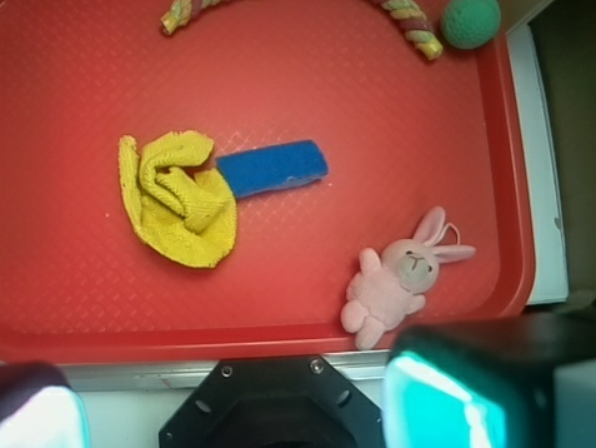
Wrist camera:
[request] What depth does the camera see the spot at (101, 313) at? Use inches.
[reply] 10.7 in
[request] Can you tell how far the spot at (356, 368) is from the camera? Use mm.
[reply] 288 mm
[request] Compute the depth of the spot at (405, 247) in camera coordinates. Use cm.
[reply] 28.6 cm
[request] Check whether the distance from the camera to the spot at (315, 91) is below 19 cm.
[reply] no
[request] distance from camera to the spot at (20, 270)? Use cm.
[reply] 26.5 cm
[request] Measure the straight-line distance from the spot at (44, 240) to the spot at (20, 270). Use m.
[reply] 0.027 m
